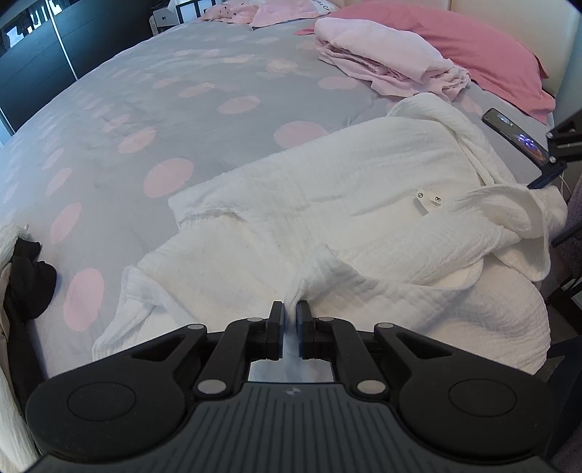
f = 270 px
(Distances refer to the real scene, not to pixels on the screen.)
1. What's the spatial distance between pixel x=400, y=189 and pixel x=394, y=213?
2.8 cm
2. Which one is deeper in the image, pixel x=461, y=133 or pixel x=187, y=63?
Pixel x=187, y=63
3. How far off is pixel x=416, y=28 from whoever took this picture?
49.8 cm
4. How far apart, point to point, are pixel x=416, y=28 and pixel x=187, y=63?
62.3 cm
